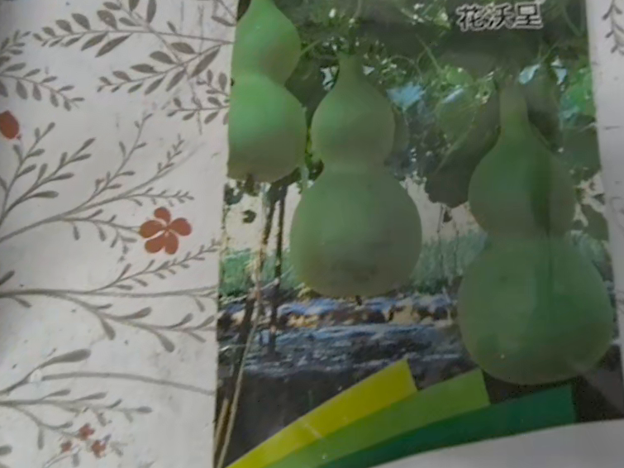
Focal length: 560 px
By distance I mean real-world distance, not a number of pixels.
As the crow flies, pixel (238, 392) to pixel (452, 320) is 2.6 inches.
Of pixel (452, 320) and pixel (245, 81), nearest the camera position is pixel (452, 320).
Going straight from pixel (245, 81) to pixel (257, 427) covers 4.0 inches.
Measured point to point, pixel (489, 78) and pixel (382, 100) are 1.4 inches apart.
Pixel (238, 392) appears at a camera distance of 6.9 inches.
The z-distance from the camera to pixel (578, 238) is 6.2 inches.
